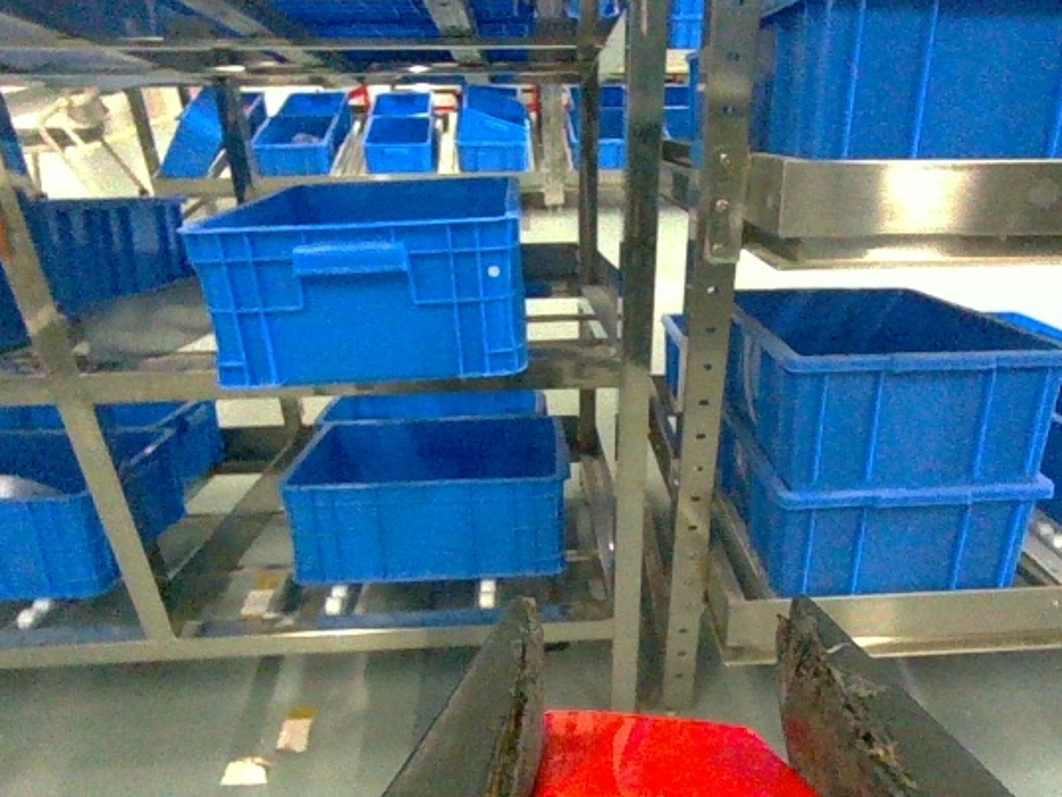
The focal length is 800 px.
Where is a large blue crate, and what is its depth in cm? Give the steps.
Position in the image: (333, 281)
Opposite edges: (205, 289), (521, 275)
Size in pixels = √((521 − 205)² + (289 − 275)²) = 316 px
Physical size ≈ 30.6 cm
Depth = focal length × physical size ÷ size in pixels = 800 × 30.6 ÷ 316 = 77.5 cm
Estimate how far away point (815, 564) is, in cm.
101.8
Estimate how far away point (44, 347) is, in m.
0.87
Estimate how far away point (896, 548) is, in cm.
102.0
